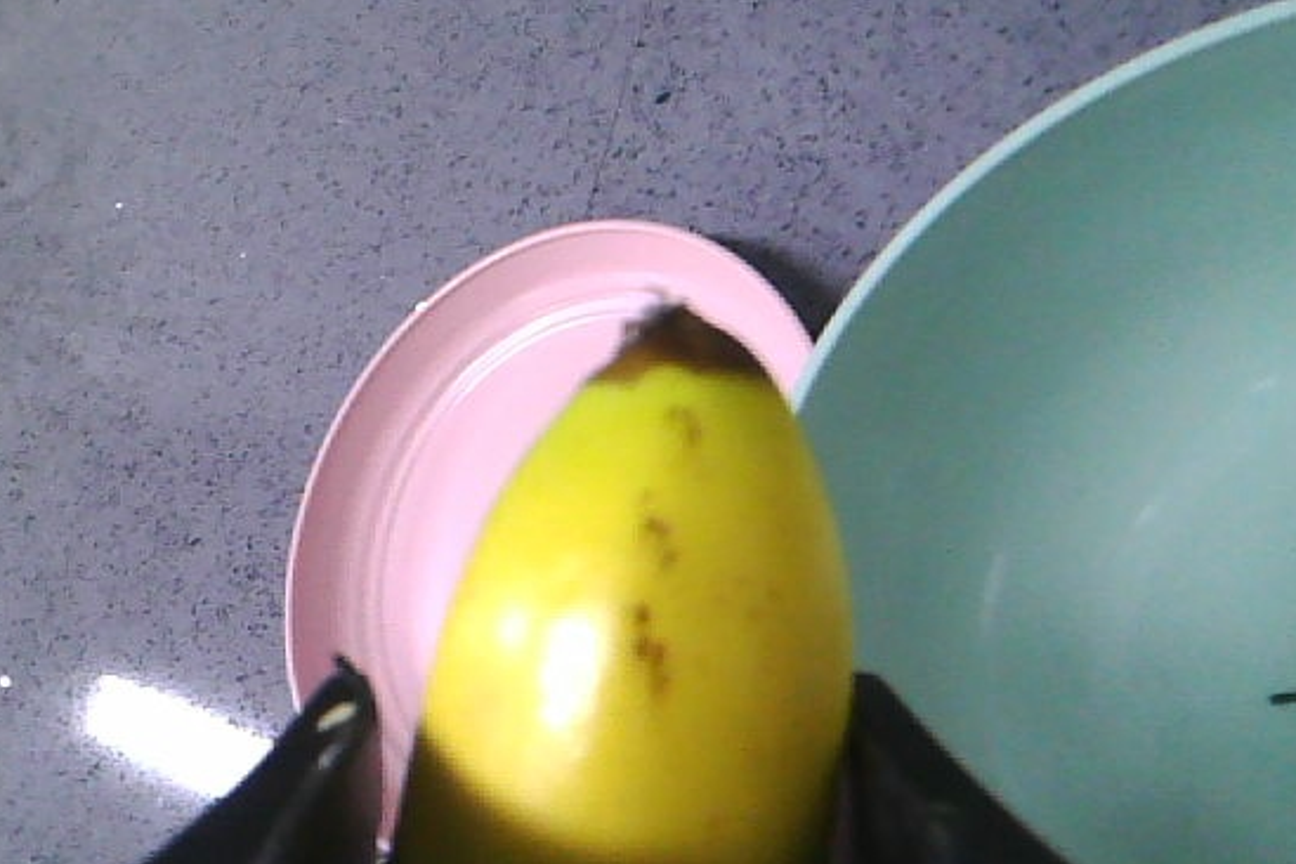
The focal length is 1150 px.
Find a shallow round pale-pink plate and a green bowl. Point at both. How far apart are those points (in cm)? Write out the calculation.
Shallow round pale-pink plate: at (489, 355), depth: about 38.8 cm
Green bowl: at (1072, 395), depth: about 24.5 cm
Offset across the image: about 13.8 cm
Depth offset = 38.8 - 24.5 = 14.3 cm
Distance = sqrt(offset across the image^2 + depth offset^2) = sqrt(13.8^2 + 14.3^2) = 19.9 cm
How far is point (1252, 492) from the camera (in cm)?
24.1
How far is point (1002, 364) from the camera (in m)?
0.239
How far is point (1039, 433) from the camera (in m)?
0.247
